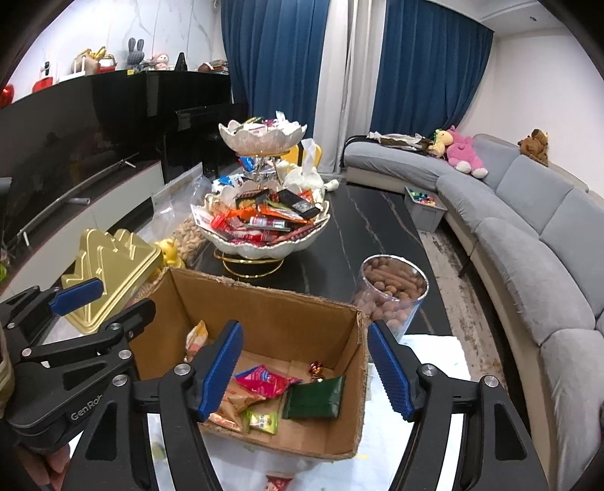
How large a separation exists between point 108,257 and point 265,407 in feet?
1.023

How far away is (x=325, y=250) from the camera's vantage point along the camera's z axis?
1.830ft

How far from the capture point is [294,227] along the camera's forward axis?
423 millimetres

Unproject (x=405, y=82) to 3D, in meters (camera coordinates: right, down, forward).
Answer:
(1.027, -1.821, 1.713)

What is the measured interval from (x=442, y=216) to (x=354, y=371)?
5.133 feet

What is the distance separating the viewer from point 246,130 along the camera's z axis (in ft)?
1.254

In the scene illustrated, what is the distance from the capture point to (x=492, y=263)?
0.828m

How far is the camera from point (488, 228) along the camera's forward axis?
2.783 ft

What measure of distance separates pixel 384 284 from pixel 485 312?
1050 mm

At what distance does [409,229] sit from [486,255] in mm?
588

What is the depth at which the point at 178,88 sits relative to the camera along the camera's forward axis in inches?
51.08

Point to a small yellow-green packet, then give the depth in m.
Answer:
(262, 421), 0.237 m

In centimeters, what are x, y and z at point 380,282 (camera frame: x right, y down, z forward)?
(10.5, 3.1, 31.7)

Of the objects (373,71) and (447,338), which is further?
(373,71)

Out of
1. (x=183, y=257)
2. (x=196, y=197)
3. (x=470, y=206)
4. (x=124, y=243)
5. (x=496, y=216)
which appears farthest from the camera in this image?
(x=470, y=206)

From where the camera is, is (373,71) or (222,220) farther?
(373,71)

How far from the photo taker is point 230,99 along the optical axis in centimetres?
213.3

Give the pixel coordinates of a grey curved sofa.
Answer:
(529, 227)

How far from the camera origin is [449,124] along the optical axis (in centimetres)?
183.9

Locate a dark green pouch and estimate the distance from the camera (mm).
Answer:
(315, 397), 235 mm

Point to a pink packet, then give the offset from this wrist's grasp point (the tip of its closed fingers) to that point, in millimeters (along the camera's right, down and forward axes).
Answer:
(266, 382), offset (-50, 115, 131)

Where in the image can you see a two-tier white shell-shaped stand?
[264, 242]
